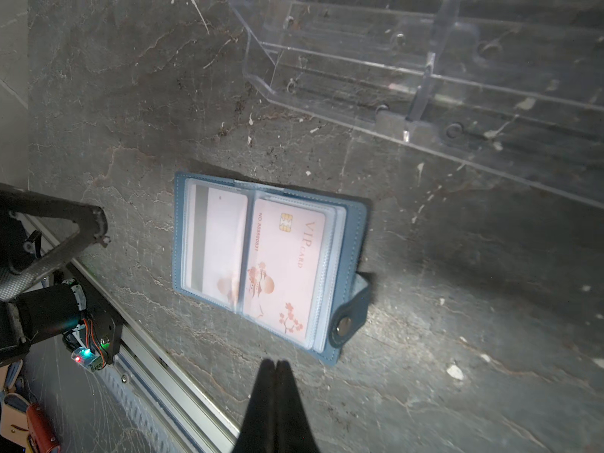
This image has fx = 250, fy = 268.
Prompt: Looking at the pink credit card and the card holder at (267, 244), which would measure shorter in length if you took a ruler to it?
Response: the pink credit card

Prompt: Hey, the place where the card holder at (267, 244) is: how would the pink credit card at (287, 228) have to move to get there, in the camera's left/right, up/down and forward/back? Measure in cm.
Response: left: 1.4 centimetres, down: 1.1 centimetres, forward: 1.0 centimetres

